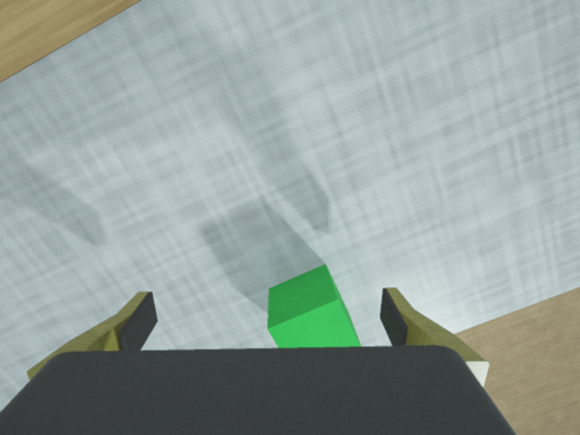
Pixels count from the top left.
[INFO] horizontal and vertical gripper correction for the cube: right by 0.8 inches / down by 0.0 inches
[INFO] the spot at pixel (54, 18) ahead of fingertips along the gripper's axis: 1.1 inches
[INFO] fingertip-to-spot at pixel (174, 330) lateral offset: left by 2.3 inches
[INFO] pre-approach gripper alignment for the spot at pixel (54, 18): left by 3.5 inches / up by 4.9 inches
[INFO] fingertip distance (the spot at pixel (468, 239)): 4.7 inches
[INFO] the cube distance from viewpoint: 5.6 inches
